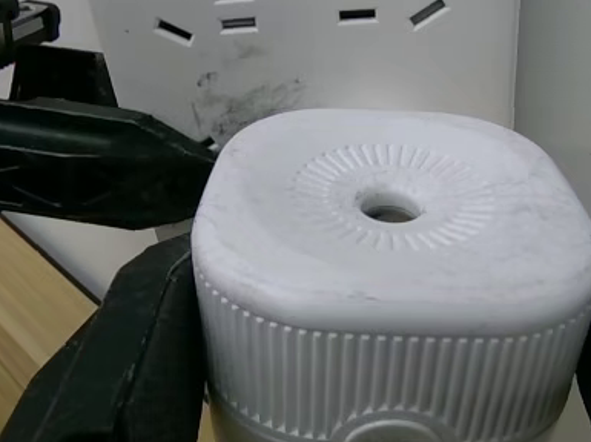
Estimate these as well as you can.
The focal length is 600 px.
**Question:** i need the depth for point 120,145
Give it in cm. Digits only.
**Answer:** 12.0

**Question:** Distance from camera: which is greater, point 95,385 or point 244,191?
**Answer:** point 244,191

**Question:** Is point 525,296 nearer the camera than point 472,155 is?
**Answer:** yes

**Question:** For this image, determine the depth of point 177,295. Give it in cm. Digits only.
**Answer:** 8.0

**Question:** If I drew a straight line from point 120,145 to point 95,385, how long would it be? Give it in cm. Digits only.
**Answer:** 6.6

